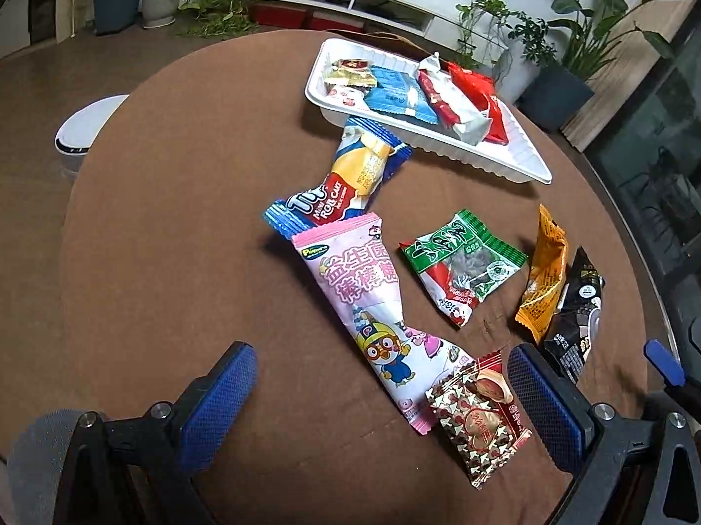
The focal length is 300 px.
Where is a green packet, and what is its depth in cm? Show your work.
Location: (460, 266)
Edge pixels: (432, 232), (492, 292)
Size in pixels = sqrt((492 - 432)^2 + (292 - 232)^2) = 85 px
Actual size ≈ 6.5 cm
Depth = focal length * actual size / size in pixels = 300 * 6.5 / 85 = 22.9 cm
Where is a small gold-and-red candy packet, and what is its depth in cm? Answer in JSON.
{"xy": [478, 424], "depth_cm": 14.9}
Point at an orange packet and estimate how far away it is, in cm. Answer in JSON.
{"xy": [542, 276], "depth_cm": 24.2}
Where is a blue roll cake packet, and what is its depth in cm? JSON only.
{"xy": [342, 180], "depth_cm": 19.2}
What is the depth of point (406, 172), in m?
0.28
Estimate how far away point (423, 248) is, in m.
0.21
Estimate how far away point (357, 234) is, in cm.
17.7
